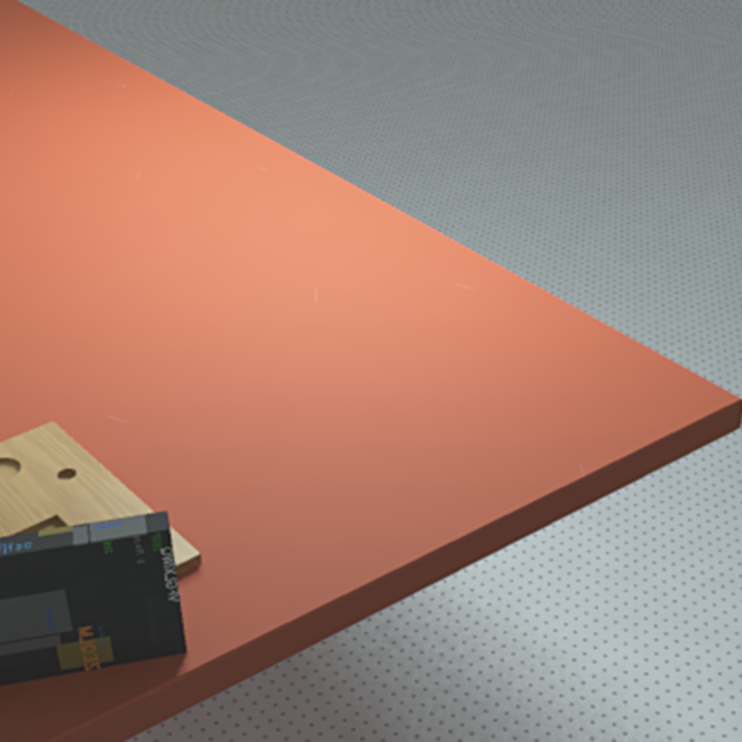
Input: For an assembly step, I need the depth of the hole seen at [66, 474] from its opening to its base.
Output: ~0.5 cm.
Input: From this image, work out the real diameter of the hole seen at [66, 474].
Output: ~1.5 cm.
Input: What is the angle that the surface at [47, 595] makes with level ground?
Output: ~90°.
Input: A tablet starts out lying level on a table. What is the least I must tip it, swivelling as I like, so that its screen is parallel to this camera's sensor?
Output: ~58°.
